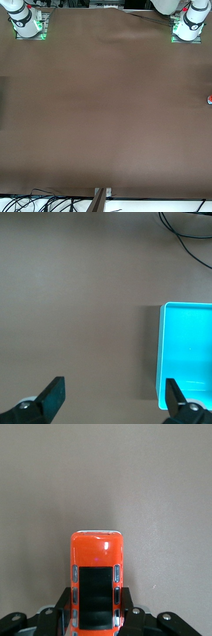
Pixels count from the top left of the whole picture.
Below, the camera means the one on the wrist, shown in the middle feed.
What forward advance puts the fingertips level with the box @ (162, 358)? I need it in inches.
12.9 inches
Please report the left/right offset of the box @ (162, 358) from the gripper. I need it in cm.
Right by 11.4 centimetres
